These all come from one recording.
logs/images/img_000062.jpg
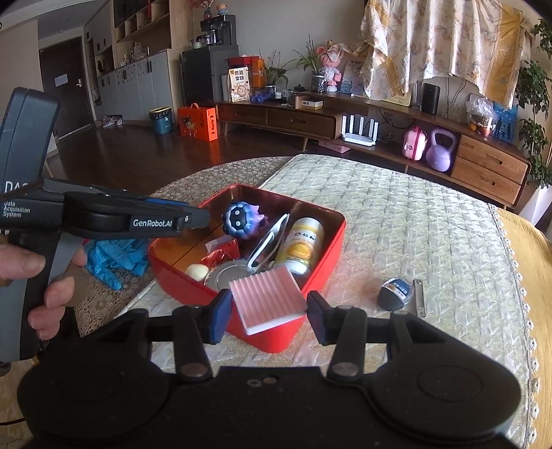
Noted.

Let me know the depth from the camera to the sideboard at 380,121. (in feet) 5.4 ft.
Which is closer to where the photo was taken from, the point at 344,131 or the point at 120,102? The point at 344,131.
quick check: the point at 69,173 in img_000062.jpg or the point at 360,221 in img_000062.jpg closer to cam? The point at 360,221 in img_000062.jpg.
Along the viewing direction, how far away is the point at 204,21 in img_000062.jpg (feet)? 6.0 ft.
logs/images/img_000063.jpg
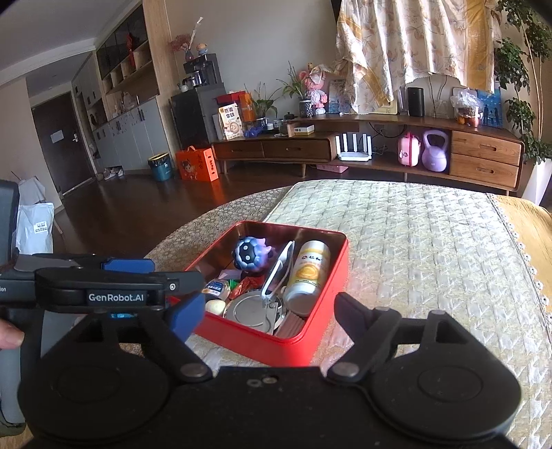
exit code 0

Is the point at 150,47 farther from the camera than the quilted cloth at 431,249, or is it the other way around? The point at 150,47.
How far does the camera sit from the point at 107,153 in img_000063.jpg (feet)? 12.3 ft.
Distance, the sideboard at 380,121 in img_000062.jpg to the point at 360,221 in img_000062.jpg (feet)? 5.4 ft.
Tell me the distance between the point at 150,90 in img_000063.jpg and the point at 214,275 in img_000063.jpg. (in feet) 10.4 ft.
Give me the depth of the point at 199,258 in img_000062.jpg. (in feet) 1.1 ft.
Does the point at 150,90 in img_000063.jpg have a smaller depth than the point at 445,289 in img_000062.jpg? No.
